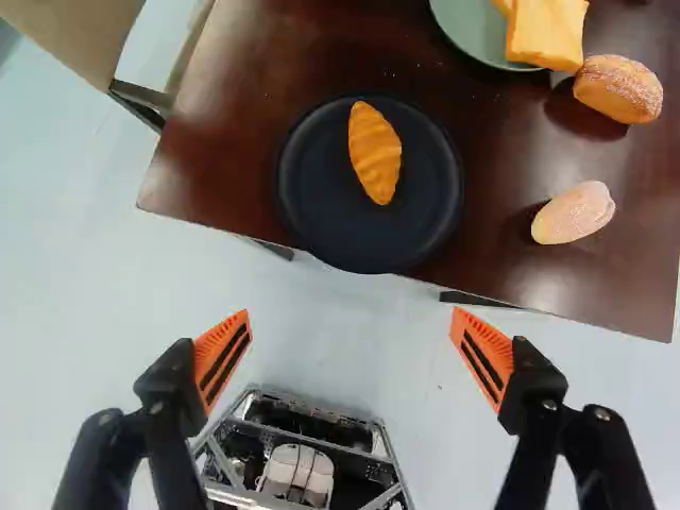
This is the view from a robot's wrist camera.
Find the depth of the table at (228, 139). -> 349 mm.
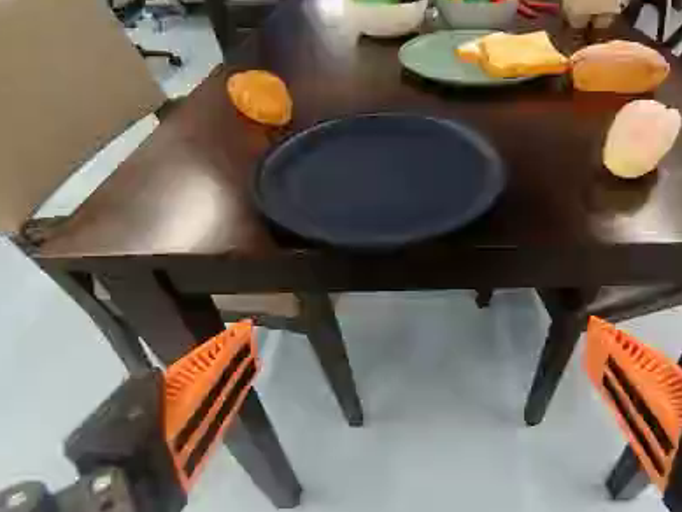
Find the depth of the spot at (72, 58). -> 780 mm.
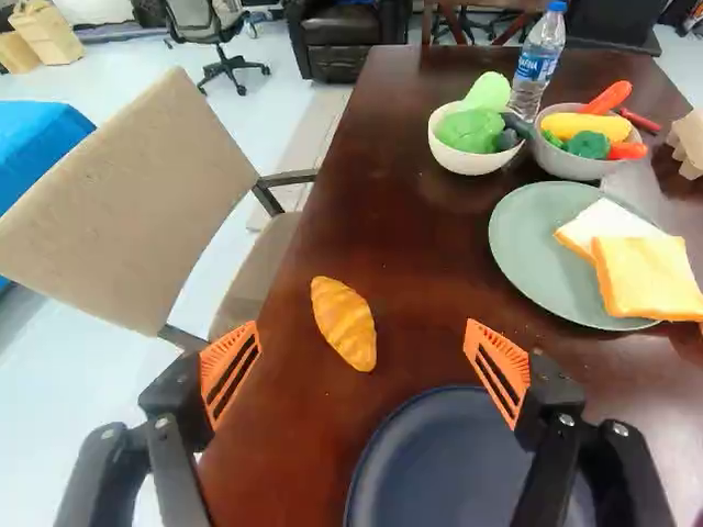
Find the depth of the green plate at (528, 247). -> 386 mm.
